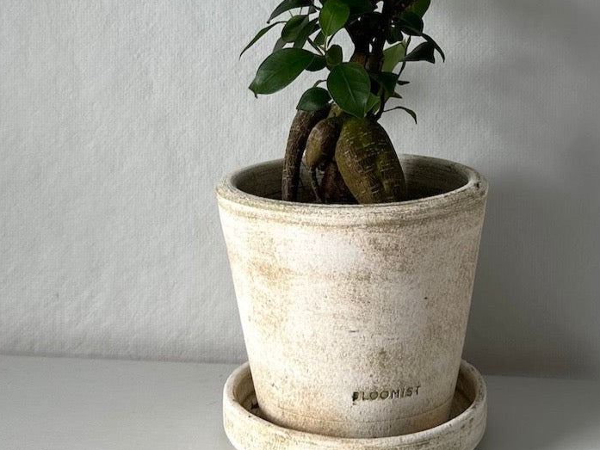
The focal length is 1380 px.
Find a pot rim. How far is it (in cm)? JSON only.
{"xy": [359, 211], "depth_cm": 79.2}
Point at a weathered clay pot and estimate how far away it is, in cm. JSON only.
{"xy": [354, 298], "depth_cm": 80.2}
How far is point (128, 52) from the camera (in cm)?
99.2
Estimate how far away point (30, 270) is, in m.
1.018
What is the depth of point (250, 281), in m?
0.830
